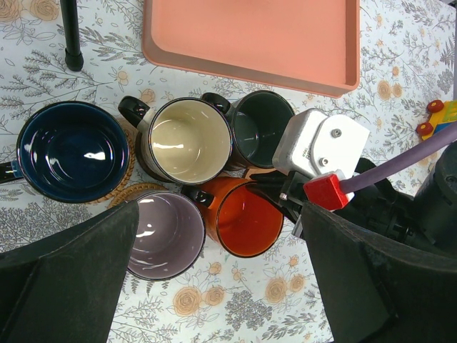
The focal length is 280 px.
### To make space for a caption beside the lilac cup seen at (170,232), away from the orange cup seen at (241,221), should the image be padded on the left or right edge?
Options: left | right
left

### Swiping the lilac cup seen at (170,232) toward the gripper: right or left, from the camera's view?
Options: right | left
right

